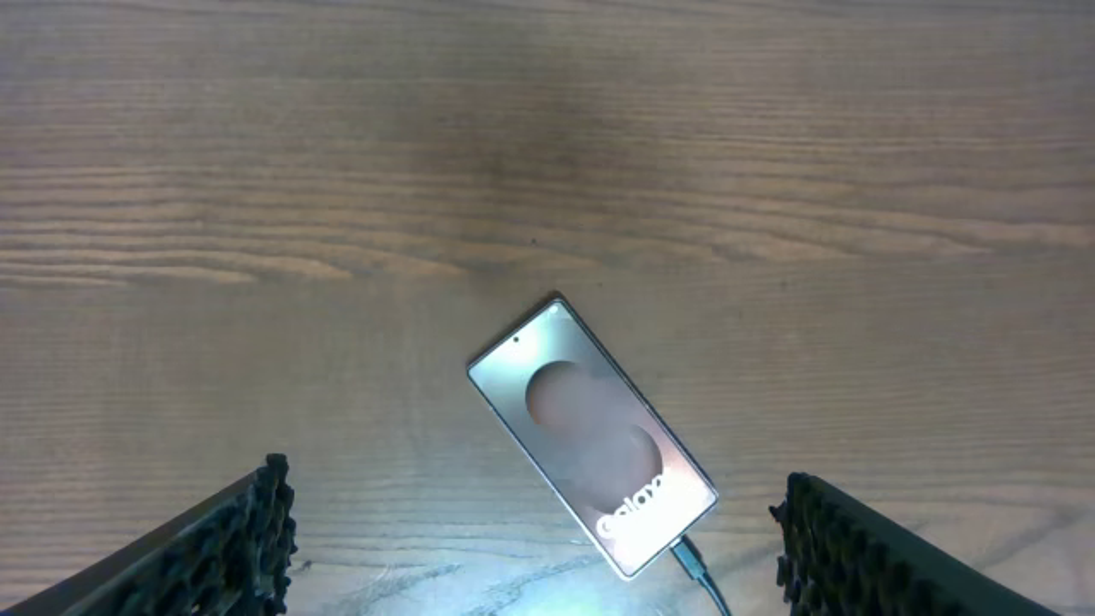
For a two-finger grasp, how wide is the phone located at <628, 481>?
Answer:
7.9 cm
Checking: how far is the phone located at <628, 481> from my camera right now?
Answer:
34.5 cm
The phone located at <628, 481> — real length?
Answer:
16.5 cm
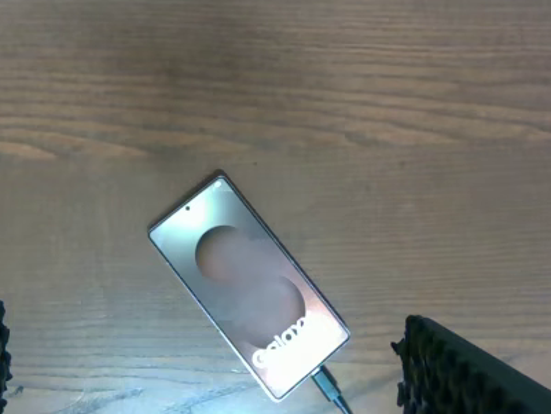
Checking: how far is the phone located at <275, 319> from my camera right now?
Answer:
34.5 cm
